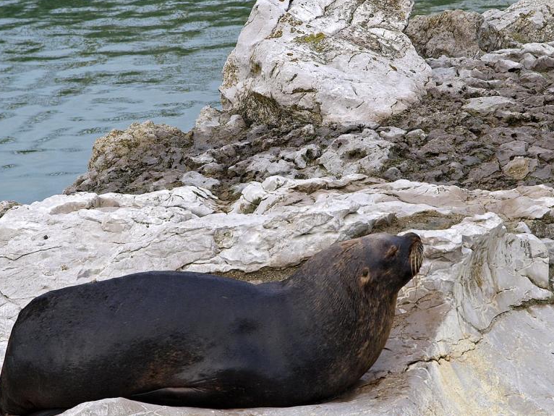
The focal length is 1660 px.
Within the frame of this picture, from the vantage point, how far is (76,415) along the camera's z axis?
742 cm

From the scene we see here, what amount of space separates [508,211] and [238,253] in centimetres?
228

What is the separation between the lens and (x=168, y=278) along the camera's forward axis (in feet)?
27.5

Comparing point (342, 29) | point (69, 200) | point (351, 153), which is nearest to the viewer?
point (69, 200)

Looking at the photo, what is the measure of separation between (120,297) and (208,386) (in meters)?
0.64

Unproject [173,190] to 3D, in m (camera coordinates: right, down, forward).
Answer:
(-0.83, -0.14, 13.31)

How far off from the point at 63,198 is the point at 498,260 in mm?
3800

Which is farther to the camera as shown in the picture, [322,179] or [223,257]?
[322,179]

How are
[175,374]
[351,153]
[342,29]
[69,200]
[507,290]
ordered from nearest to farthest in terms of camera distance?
[175,374]
[507,290]
[69,200]
[351,153]
[342,29]

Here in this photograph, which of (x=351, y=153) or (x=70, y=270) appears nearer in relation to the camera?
(x=70, y=270)

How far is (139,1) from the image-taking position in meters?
39.2

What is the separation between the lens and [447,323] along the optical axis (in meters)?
9.22

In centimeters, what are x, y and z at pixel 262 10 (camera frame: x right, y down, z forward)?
(-17, -228, 1914)

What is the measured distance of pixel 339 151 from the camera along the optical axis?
49.9 ft

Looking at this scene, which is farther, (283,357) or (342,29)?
(342,29)

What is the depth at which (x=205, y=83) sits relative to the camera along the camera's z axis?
1125 inches

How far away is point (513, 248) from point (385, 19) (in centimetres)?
911

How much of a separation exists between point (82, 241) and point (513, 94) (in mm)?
6549

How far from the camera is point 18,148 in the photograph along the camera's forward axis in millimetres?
25225

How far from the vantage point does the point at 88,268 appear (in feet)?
35.8

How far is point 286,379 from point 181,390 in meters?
0.52

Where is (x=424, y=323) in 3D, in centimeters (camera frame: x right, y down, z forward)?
(83, 65, 927)

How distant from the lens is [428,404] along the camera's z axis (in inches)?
313
